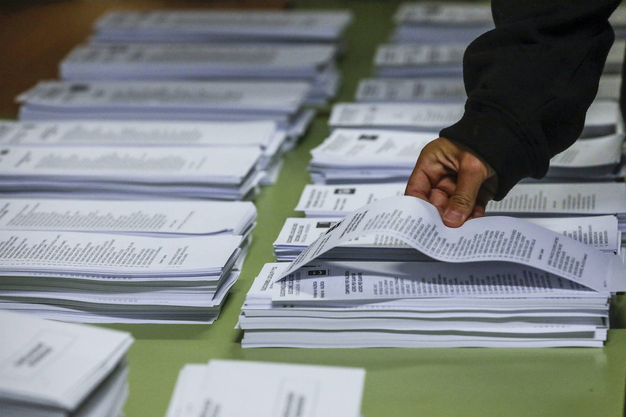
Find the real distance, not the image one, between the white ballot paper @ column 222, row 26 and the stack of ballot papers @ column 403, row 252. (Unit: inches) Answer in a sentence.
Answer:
Measured in 3D, the distance from the white ballot paper @ column 222, row 26 to the stack of ballot papers @ column 403, row 252 is 28.1 inches.
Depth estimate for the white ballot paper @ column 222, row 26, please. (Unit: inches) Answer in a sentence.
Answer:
The white ballot paper @ column 222, row 26 appears at a camera distance of 54.8 inches.
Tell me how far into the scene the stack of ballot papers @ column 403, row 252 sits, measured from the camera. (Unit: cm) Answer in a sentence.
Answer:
The range from the camera to the stack of ballot papers @ column 403, row 252 is 75.5 centimetres.
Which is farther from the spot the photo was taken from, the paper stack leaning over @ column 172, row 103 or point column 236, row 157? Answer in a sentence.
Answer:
As for the paper stack leaning over @ column 172, row 103 and point column 236, row 157, the farther away is the paper stack leaning over @ column 172, row 103.
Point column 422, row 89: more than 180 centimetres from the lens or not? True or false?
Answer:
false
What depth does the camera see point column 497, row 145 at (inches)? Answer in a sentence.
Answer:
Point column 497, row 145 has a depth from the camera of 29.3 inches.
